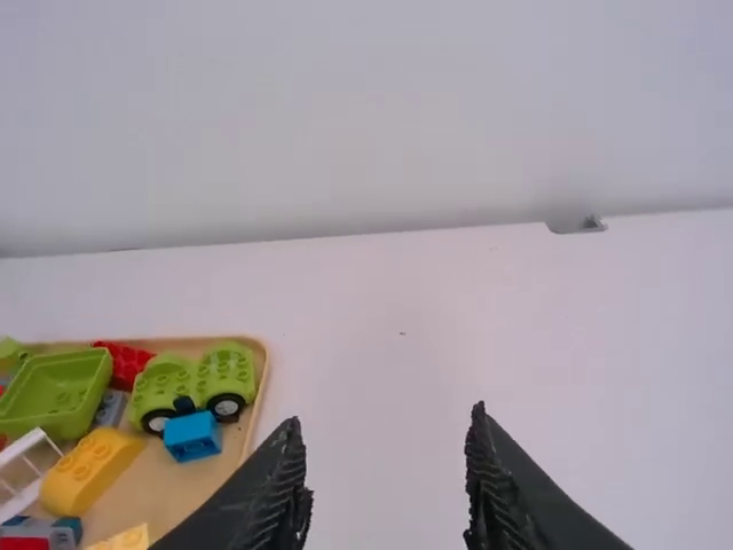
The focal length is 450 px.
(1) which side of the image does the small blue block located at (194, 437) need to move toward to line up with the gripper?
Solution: Right.
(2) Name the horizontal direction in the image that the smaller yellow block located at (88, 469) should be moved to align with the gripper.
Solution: Right.
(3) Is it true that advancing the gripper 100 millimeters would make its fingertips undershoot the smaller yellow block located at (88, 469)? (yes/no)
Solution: Yes.
